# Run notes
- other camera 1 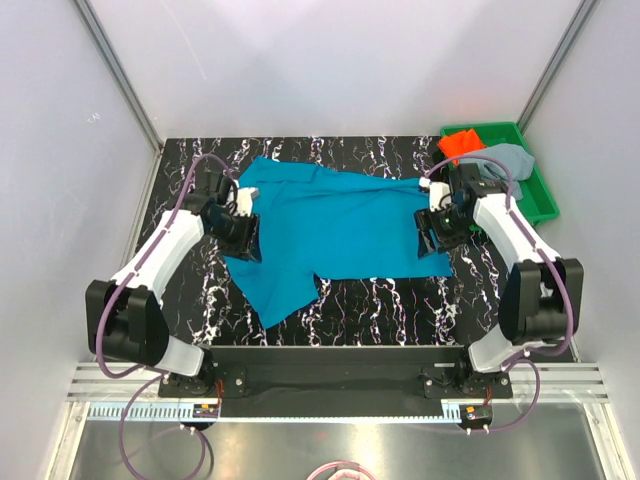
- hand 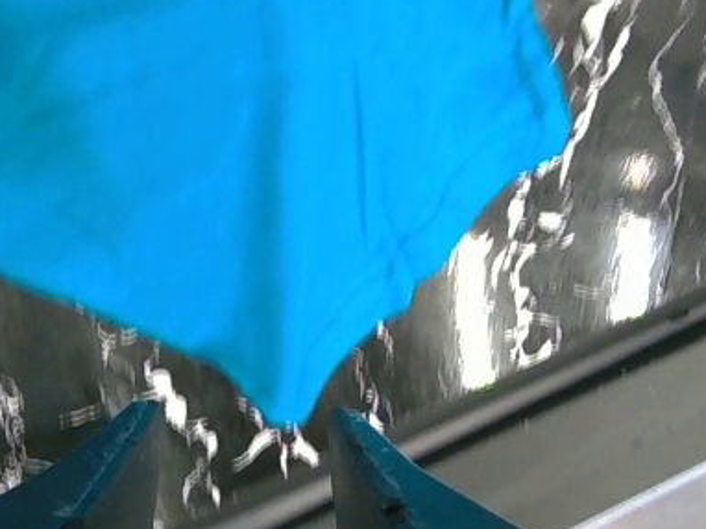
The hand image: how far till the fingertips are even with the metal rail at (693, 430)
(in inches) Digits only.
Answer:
6.0
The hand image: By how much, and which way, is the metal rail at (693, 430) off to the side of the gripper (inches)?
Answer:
right 10.6
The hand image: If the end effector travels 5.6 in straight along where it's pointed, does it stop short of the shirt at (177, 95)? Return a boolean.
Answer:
False
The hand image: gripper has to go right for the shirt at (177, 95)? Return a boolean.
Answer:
False
